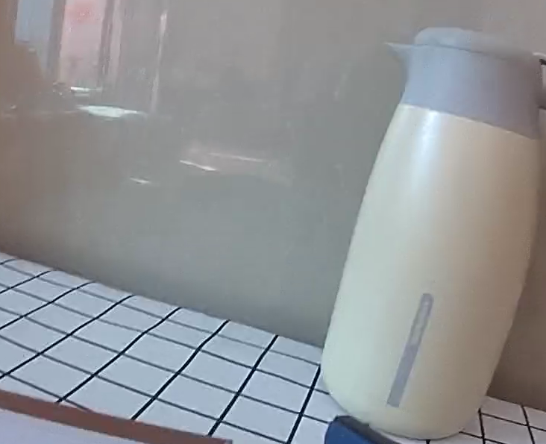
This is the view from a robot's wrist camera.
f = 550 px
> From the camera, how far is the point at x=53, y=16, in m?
Around 0.530 metres.
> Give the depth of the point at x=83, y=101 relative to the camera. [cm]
Around 53.5 centimetres.
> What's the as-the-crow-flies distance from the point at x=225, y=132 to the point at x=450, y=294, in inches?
Around 10.2 inches.
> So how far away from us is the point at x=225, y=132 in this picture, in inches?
Around 20.0 inches.
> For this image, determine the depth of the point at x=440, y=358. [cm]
Around 34.8 centimetres.
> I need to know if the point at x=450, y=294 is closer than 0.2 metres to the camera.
No.
